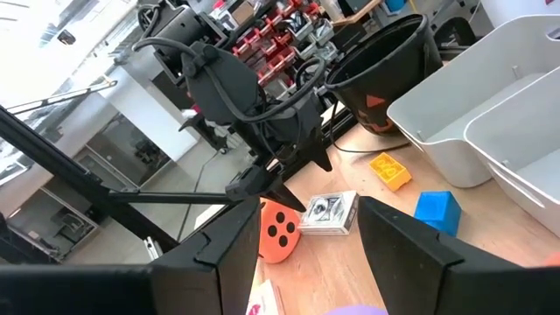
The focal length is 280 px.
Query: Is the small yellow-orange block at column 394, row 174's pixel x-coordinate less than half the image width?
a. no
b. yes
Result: a. no
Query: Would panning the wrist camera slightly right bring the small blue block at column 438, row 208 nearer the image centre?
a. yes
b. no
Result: a. yes
